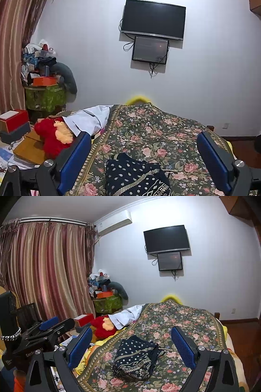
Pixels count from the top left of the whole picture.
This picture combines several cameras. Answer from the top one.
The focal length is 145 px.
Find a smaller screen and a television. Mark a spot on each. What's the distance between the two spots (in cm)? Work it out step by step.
Smaller screen: pixel (150, 52), depth ≈ 162.3 cm
Television: pixel (153, 19), depth ≈ 154.9 cm
Gap in the image plane ≈ 39.9 cm
Depth gap = 162.3 − 154.9 = 7.4 cm
Distance = √(gap in the image plane² + depth gap²) = √(39.9² + 7.4²) = 40.6 cm
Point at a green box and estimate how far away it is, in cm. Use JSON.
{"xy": [45, 94], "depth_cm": 134.6}
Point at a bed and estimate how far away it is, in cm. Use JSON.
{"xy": [157, 130], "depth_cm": 91.3}
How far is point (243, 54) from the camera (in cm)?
165.3
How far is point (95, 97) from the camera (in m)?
1.831
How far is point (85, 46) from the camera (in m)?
1.691
